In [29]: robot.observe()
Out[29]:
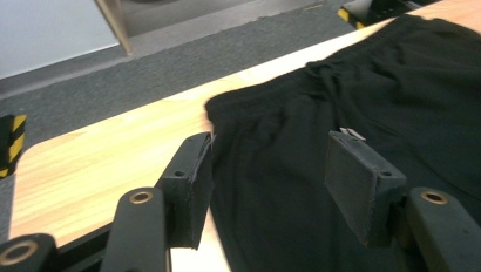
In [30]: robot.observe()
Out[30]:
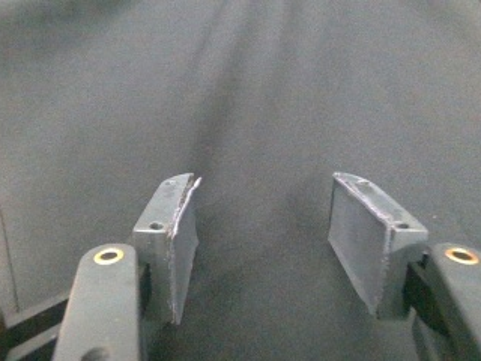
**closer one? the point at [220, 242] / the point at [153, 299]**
point at [153, 299]

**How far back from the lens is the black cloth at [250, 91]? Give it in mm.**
151

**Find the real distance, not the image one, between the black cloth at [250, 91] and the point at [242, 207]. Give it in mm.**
66

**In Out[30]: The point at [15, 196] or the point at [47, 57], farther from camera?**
point at [47, 57]

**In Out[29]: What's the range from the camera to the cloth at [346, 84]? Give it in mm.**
316

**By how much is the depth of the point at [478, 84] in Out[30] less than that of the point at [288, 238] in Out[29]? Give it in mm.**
83

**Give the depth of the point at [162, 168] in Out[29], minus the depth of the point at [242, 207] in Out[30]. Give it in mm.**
181

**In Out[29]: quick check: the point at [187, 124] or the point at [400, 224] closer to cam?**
point at [400, 224]

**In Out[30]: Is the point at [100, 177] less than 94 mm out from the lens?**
No.

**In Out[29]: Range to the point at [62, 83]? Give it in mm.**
1262

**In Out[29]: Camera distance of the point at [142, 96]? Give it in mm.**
1164

